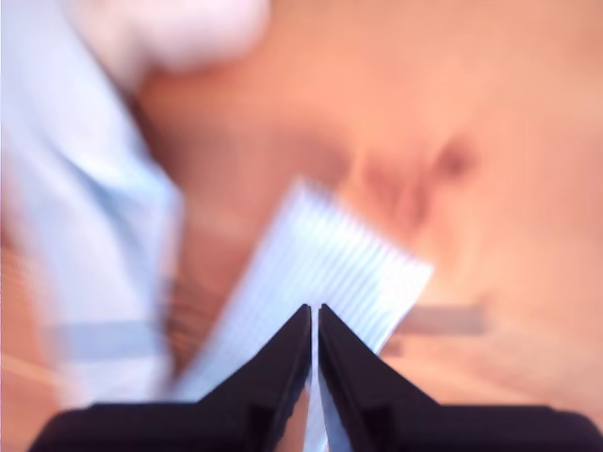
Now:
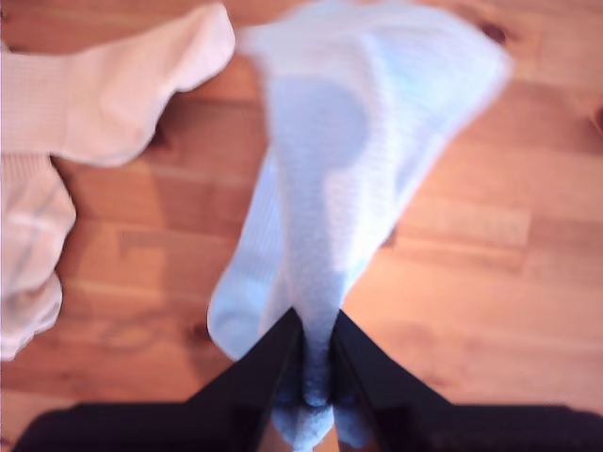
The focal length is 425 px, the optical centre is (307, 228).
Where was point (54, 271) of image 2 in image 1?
out of view
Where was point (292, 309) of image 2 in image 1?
on the gripper
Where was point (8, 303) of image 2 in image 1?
out of view
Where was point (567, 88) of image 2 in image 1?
out of view
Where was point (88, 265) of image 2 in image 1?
out of view
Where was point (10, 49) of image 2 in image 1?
out of view
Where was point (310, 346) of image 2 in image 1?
moved
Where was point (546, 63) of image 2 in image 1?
out of view
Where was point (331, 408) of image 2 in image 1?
on the gripper
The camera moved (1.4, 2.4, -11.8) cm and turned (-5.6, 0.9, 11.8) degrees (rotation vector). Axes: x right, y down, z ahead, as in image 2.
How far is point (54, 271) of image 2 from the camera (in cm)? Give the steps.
In image 1: out of view, so can't triangulate
Depth by eye ~ 31.3 cm
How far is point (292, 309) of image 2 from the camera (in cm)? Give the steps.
In image 1: it moves with the camera, so can't triangulate
Depth by eye ~ 12.5 cm
